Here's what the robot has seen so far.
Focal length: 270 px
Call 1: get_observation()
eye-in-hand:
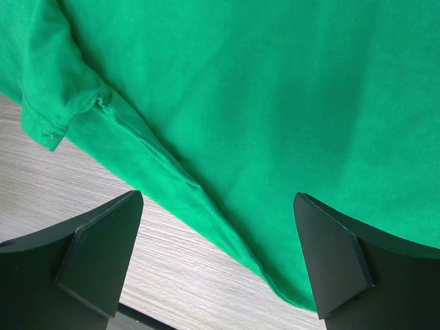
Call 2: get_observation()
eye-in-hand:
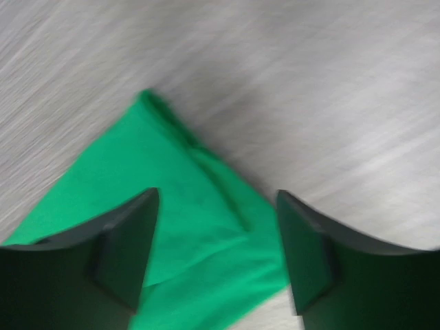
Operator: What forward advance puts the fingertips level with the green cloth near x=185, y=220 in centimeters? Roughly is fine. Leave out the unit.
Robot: 2
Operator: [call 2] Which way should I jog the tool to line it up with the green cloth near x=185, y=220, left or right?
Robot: left
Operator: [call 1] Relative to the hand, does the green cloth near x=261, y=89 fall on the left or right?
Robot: right
